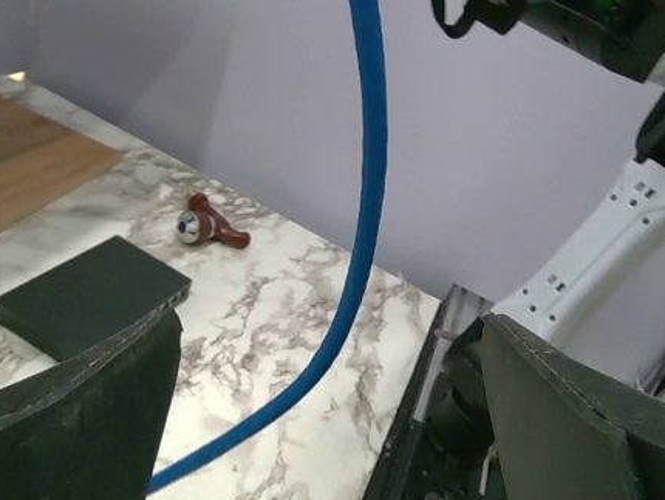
distance camera the spot at pixel (192, 262)
roughly 713 mm
What distance is the spot at pixel (529, 92) from the camera at?
roughly 742 mm
Which one is more distant from the lens: the spot at pixel (56, 39) or the spot at pixel (330, 496)?
the spot at pixel (56, 39)
What distance is the spot at pixel (614, 220) from the camera at?
roughly 496 mm
From this vantage point, how far off is the spot at pixel (350, 364)?
roughly 664 mm
